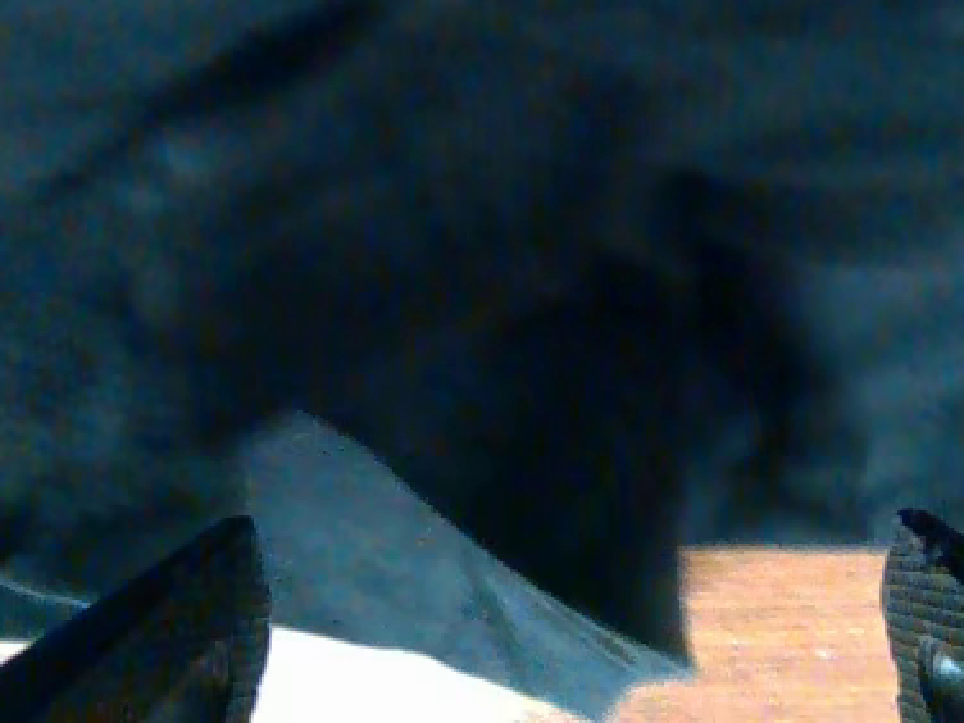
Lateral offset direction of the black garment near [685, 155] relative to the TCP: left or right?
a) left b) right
b) right
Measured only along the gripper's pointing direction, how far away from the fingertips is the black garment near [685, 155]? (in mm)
19 mm.
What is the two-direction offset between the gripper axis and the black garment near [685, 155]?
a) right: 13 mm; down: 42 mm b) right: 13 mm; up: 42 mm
b) right: 13 mm; up: 42 mm
